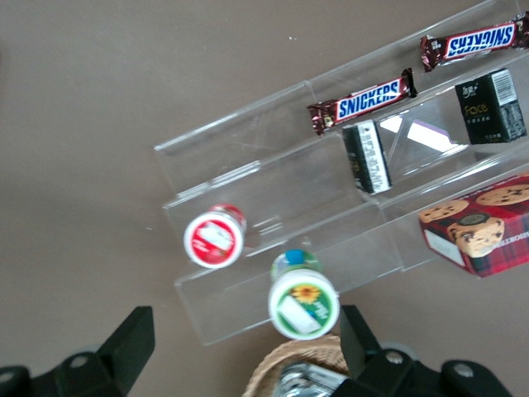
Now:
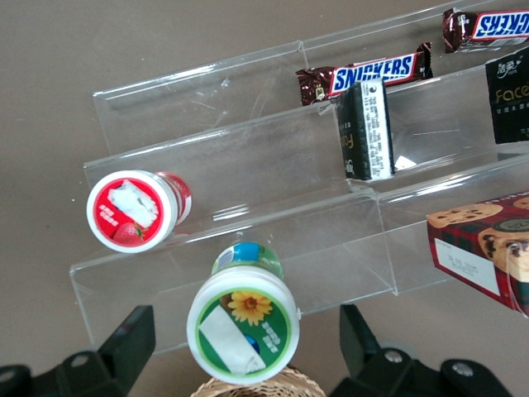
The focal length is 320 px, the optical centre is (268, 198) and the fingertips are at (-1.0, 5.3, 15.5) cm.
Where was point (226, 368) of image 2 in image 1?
[297, 331]
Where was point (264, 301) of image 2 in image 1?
[314, 289]
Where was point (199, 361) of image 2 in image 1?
[280, 328]
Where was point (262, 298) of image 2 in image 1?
[312, 287]
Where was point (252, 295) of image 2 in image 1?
[306, 286]
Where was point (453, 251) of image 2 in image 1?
[436, 238]
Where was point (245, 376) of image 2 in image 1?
[309, 334]
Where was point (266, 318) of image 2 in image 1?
[317, 299]
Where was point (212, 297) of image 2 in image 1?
[282, 291]
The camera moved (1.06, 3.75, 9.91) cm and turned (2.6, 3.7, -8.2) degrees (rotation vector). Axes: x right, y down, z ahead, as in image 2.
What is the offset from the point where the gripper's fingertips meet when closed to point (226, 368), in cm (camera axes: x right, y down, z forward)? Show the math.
In image 1: (297, 331)
Lens distortion: small
Corrected for the turn = (297, 331) rotated by (-2.6, -3.7, 8.2) degrees = (256, 349)
Disparity in x = 256 − 226 = 30 px
Pixels from centre = 256 − 268 = -12 px
Depth = (focal length × move right − pixels from centre × move ahead) / disparity = (320 × 1.06 − (-12) × 9.91) / 30 = (339.2 − (-118.92)) / 30 = 458.12 / 30 = 15.3 cm
Right of the camera = (x − centre x) × depth / focal length = (226 − 268) × 15.3 / 320 = -2.0 cm
Down from the camera = (y − centre y) × depth / focal length = (368 − 198) × 15.3 / 320 = 8.1 cm
Offset = (right, down, depth) − fingertips = (-2.0, 8.1, 15.3) − (-1.0, 5.3, 15.5) = (-1.0, 2.8, -0.2) cm
Between the fingers? no
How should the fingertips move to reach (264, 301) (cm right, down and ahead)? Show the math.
In image 1: (314, 289)
Lens distortion: small
Corrected for the turn = (314, 289) rotated by (-2.6, -3.7, 8.2) degrees = (279, 309)
Disparity in x = 279 − 264 = 15 px
Pixels from centre = 279 − 268 = 11 px
Depth = (focal length × move right − pixels from centre × move ahead) / disparity = (320 × 1.06 − 11 × 9.91) / 15 = (339.2 − 109.01) / 15 = 230.19 / 15 = 15.3 cm
Right of the camera = (x − centre x) × depth / focal length = (264 − 268) × 15.3 / 320 = -0.2 cm
Down from the camera = (y − centre y) × depth / focal length = (301 − 198) × 15.3 / 320 = 4.9 cm
Offset = (right, down, depth) − fingertips = (-0.2, 4.9, 15.3) − (-1.0, 5.3, 15.5) = (0.8, -0.4, -0.2) cm
Between the fingers? yes
